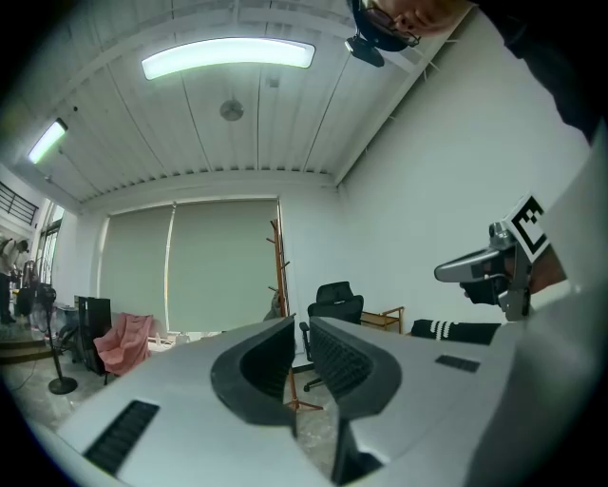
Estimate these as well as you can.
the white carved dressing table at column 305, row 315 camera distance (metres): not found
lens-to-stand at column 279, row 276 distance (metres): 1.08
